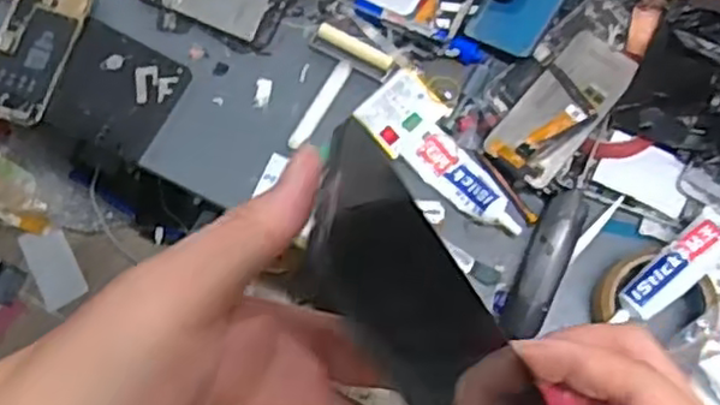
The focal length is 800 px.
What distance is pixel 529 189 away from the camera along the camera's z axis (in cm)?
72.9

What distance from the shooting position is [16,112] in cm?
78.6

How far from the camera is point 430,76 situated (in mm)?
775

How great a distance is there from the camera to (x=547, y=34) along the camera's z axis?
76.1cm

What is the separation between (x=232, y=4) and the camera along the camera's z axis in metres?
0.805

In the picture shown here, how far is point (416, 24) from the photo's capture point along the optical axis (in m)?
0.779

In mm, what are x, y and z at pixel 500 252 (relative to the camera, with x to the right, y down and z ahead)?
(130, 46, 727)

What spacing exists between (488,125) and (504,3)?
12.4 cm

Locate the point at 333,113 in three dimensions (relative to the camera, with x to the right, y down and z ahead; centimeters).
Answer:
(-2.4, -8.6, 76.7)

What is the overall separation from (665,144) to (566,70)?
11.4 cm

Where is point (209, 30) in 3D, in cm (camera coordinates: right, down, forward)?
(-14.9, -17.2, 80.5)

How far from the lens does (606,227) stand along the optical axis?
716mm

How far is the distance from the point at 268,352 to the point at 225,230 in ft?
0.144

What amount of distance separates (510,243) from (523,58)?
0.580 ft

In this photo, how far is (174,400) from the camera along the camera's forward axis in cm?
23.6

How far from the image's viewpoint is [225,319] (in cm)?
24.8

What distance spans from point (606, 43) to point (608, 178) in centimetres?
13.2

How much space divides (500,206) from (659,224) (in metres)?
0.145
